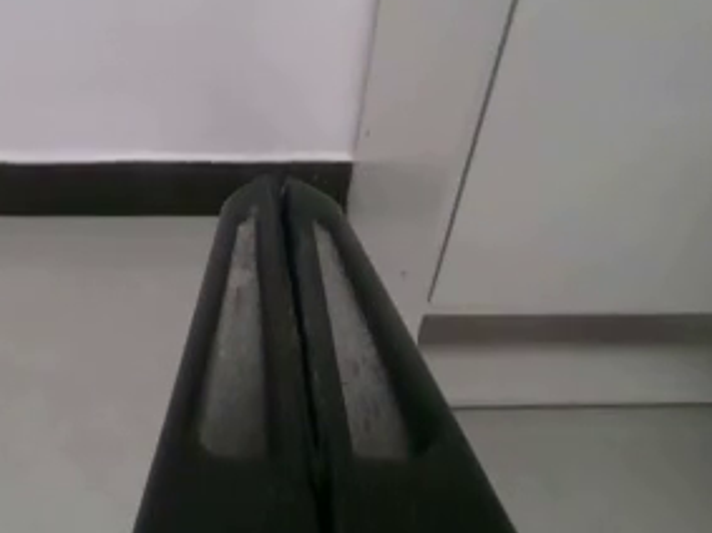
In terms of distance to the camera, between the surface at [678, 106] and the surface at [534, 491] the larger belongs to the surface at [534, 491].
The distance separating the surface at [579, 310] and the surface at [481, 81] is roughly 23.5 cm.
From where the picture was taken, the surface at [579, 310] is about 64.1 cm away.
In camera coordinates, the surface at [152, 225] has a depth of 79.6 cm.
